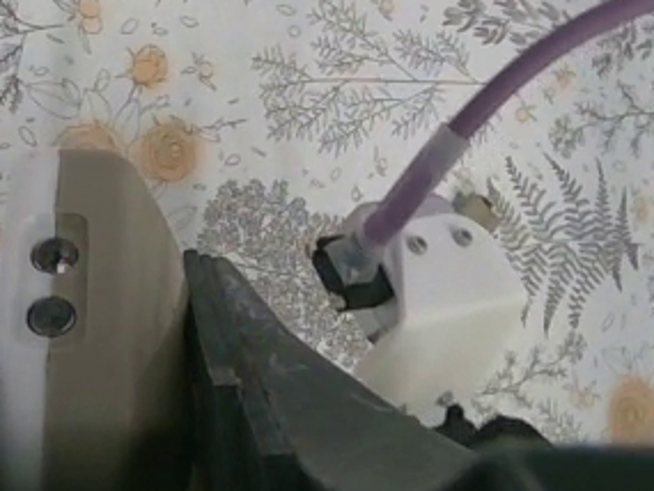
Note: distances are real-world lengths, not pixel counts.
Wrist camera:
**Compute the norm of the vector from pixel column 528, row 248 to pixel column 239, row 377. Roughly is fine. Answer in a sentence.**
The estimated distance from pixel column 239, row 377 to pixel column 528, row 248 is 50 cm.

**Is the distance from the camera to pixel column 499, row 345 greater than the distance to pixel column 625, row 108? Reply YES or NO.**
NO.

**Distance of pixel column 260, row 150 relative to pixel column 345, row 12? Roughly is fine. Answer in a sentence.**
Measured point to point, pixel column 345, row 12 and pixel column 260, row 150 are 9 cm apart.

**Taking pixel column 239, row 377 as the closer one, how much farther is pixel column 260, row 150? Roughly is fine. Answer in a sentence.**
The depth of pixel column 260, row 150 exceeds that of pixel column 239, row 377 by 38 cm.

**what is distance of pixel column 528, row 248 to the camera
Roughly is fine. Answer in a sentence.**
Pixel column 528, row 248 is at a depth of 58 cm.

**what's the real distance pixel column 237, row 108 to pixel column 499, row 345
Roughly is fine. Answer in a sentence.**
The real-world distance between pixel column 237, row 108 and pixel column 499, row 345 is approximately 19 cm.

**For this image, determine the depth of pixel column 237, row 108. Roughly is fine. Answer in a sentence.**
Pixel column 237, row 108 sits 46 cm from the camera.

**Is the camera more than 80 cm away from pixel column 345, row 12? Reply YES or NO.**
NO.

